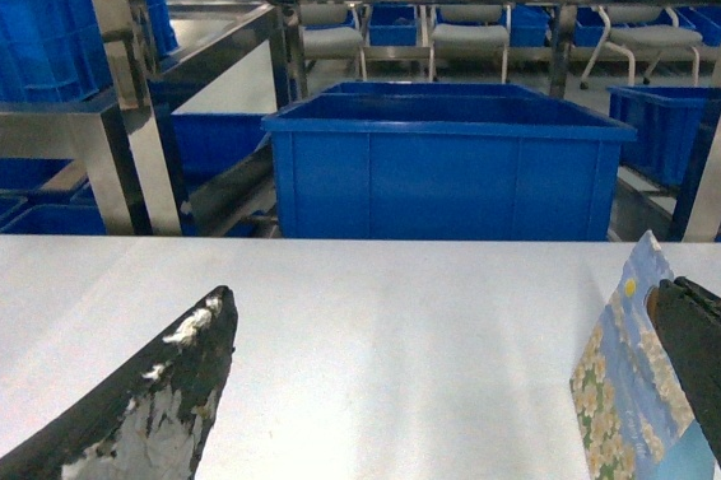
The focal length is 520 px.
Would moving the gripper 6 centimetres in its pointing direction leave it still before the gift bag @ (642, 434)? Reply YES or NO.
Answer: YES
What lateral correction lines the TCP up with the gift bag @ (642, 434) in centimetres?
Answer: Approximately 13.1 centimetres to the right.
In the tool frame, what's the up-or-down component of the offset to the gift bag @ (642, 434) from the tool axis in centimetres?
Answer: 21.1 centimetres down in the wrist view.
